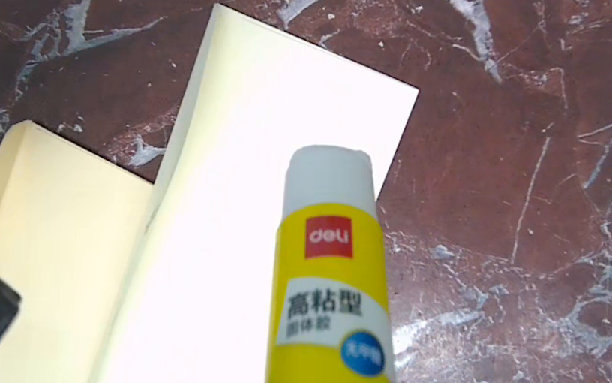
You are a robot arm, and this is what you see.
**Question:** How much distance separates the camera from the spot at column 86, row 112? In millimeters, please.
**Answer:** 275

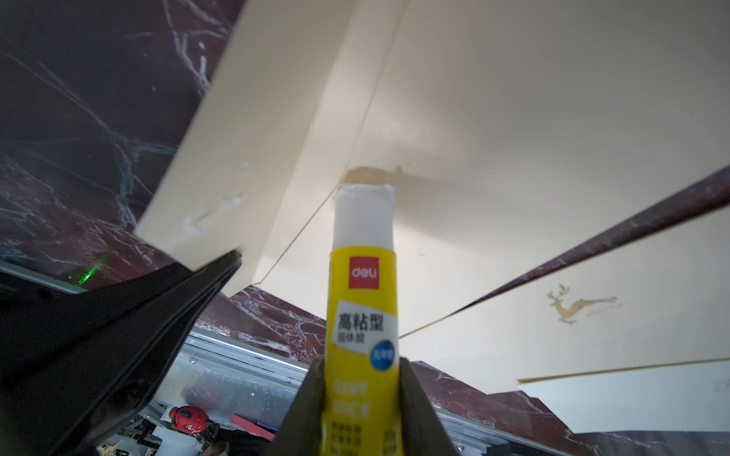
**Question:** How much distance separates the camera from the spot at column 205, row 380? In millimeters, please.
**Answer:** 376

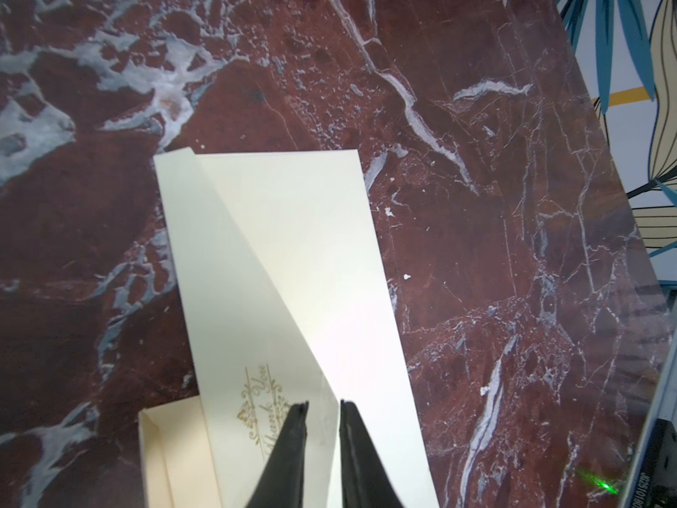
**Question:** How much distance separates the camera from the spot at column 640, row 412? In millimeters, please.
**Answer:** 335

